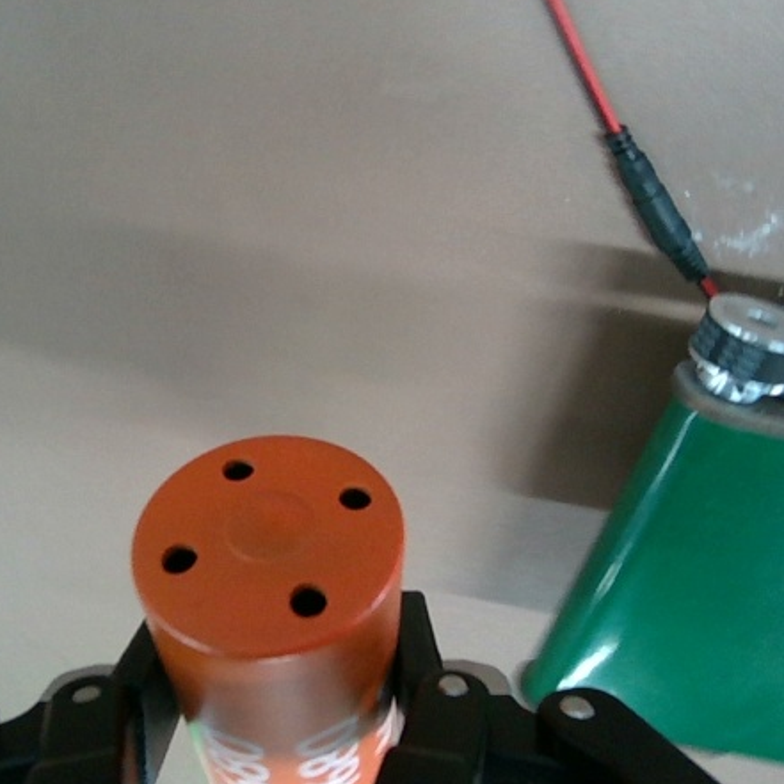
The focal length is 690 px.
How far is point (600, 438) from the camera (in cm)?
27.6
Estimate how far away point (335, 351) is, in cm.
27.0
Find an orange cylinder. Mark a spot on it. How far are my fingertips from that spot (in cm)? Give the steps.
Where the fingertips would meet: at (291, 629), depth ≈ 16.4 cm
Orange cylinder: at (267, 548), depth ≈ 11.4 cm
Ahead = object depth - fingertip depth = 11.4 - 16.4 = -5.0 cm
Right of the fingertips ≈ -0.1 cm
Down from the fingertips ≈ -3.2 cm
Total distance = sqrt(ahead^2 + right^2 + down^2) = sqrt((-5.0)^2 + (-0.1)^2 + (-3.2)^2) = 5.9 cm
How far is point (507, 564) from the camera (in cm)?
32.2
